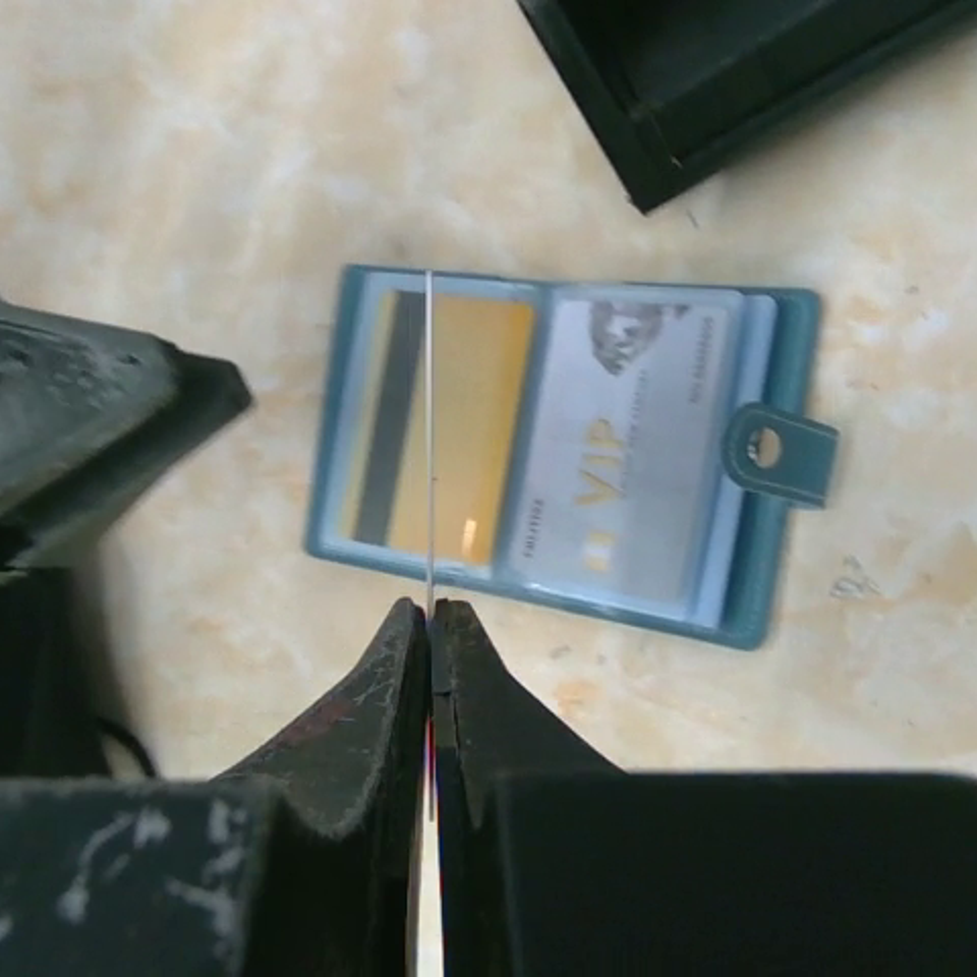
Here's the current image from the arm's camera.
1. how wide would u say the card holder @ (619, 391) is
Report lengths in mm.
About 99 mm
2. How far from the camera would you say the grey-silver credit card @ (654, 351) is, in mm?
About 257 mm
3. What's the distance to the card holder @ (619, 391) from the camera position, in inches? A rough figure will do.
About 10 in
